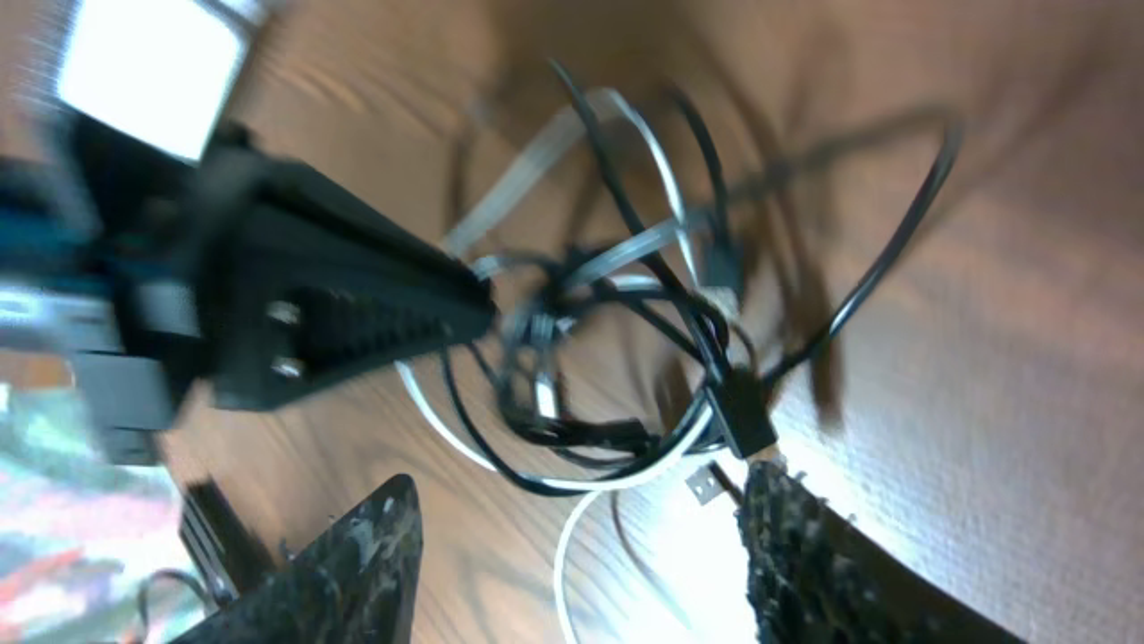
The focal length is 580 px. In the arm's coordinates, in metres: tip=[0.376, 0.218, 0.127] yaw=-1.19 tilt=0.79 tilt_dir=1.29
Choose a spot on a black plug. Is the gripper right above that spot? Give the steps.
Black plug: at (740, 419)
Going straight down, the gripper lands at: (816, 428)
Offset right in the image: about -0.011 m
Offset up in the image: about 0.008 m
Image right, in the arm's axes = (cos(yaw), sin(yaw)) = (cos(-1.19), sin(-1.19)) = (0.372, -0.928)
Image up, in the arm's axes = (-sin(yaw), cos(yaw)) = (0.928, 0.372)
Move = offset right * image right + offset up * image up = -0.011 * (0.372, -0.928) + 0.008 * (0.928, 0.372) = (0.003, 0.013) m
New position = tip + move = (0.376, 0.218) + (0.003, 0.013) = (0.379, 0.231) m
Distance to move = sqrt(0.003^2 + 0.013^2) = 0.013 m
Lined up (within 0.02 m)? 0.013 < 0.02, so yes
